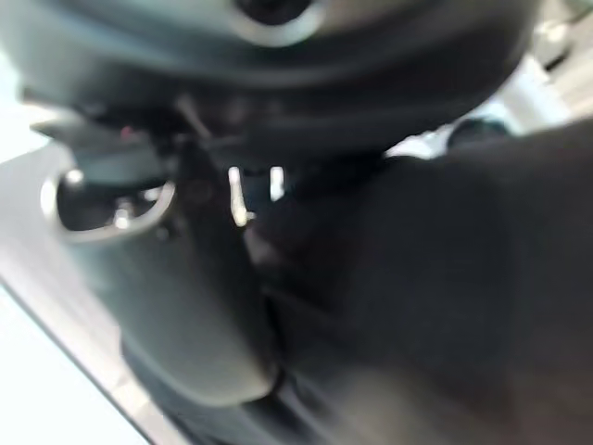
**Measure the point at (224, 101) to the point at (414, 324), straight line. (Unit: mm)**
roughly 74 mm

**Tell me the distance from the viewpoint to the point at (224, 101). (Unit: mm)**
roughly 60 mm

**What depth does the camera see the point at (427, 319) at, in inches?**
roughly 3.0 in

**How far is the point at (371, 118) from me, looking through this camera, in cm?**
roughly 7.1 cm

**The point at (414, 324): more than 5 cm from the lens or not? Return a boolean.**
true

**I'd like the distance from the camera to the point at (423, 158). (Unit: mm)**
roughly 106 mm

